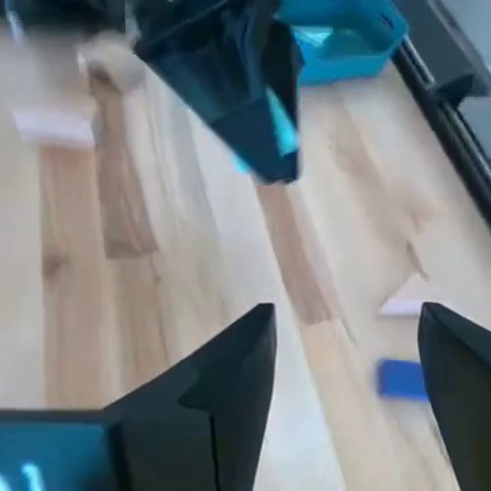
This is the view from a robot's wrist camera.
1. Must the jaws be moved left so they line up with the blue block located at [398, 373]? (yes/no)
No
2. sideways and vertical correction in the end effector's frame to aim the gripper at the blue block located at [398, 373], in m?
right: 0.060, down: 0.149
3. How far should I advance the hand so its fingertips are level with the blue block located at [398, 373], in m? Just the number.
0.183
